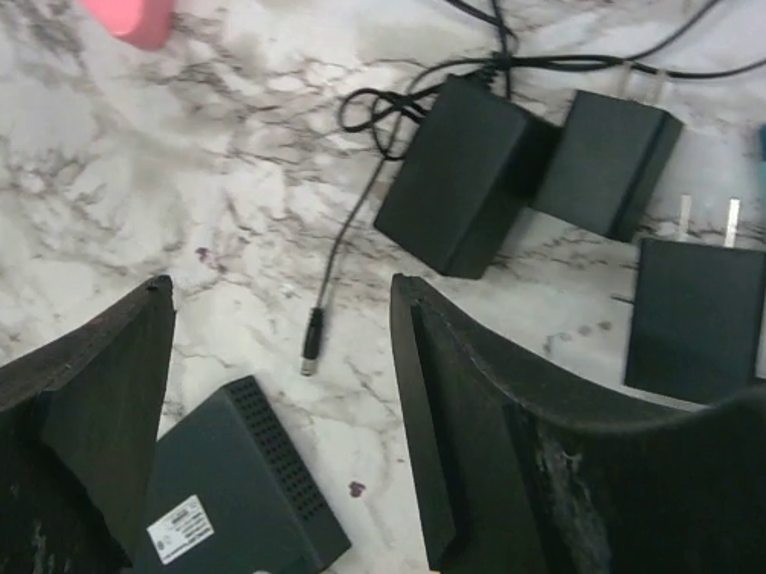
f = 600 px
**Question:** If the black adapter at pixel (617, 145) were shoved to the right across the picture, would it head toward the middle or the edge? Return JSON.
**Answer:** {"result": "the edge"}

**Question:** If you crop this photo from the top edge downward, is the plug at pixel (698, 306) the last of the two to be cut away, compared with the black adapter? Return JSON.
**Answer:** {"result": "yes"}

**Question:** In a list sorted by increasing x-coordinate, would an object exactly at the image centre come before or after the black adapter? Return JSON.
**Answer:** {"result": "before"}

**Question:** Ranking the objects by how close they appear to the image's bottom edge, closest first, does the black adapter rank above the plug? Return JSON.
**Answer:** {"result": "no"}

